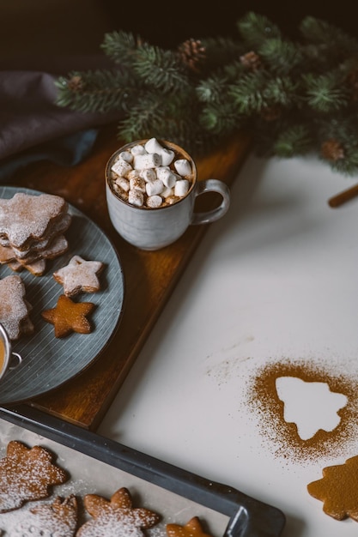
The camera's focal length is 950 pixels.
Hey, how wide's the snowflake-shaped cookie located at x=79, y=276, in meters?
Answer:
0.044
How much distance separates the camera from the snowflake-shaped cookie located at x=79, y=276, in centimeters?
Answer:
90.1
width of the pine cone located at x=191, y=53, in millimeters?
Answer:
34
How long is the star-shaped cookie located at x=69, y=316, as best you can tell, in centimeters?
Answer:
4.8
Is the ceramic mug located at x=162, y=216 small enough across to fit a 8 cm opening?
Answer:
no
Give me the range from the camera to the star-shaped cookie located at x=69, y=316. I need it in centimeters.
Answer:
88.6
